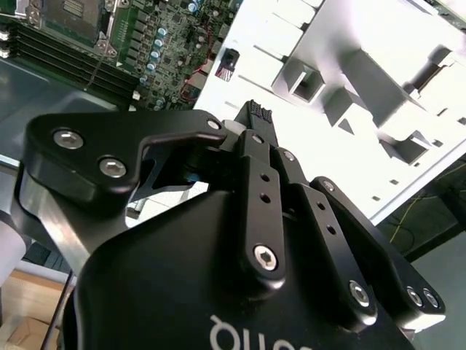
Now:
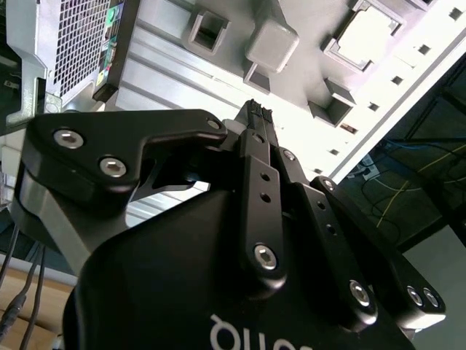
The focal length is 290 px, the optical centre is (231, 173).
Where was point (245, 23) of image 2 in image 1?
[334, 74]
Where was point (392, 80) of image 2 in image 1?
[459, 120]
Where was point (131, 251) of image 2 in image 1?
on the gripper
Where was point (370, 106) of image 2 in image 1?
[434, 143]
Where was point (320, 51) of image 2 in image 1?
hidden
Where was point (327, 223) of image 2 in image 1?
on the gripper
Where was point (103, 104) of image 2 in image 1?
hidden
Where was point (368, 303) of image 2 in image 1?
on the gripper
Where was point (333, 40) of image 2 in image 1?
[415, 90]
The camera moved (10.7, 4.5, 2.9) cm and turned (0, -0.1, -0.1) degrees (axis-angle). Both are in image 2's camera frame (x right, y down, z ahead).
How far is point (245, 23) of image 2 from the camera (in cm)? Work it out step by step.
Match in image 1: (334, 74)
Lens distortion: small
With the camera's turn undone = (334, 74) rotated by (0, 0.1, 0.1) degrees = (335, 74)
Disparity in x = 335 - 245 = 90 px
Pixels from centre = 335 - 231 = 104 px
Depth = (focal length * move right - pixels from centre * move ahead) / disparity = (290 * 10.7 - 104 * 2.9) / 90 = (3103 - 301.6) / 90 = 2801.4 / 90 = 31.1 cm
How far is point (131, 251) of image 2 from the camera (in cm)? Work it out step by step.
Match in image 1: it moves with the camera, so can't triangulate
Depth by eye ~ 6.3 cm
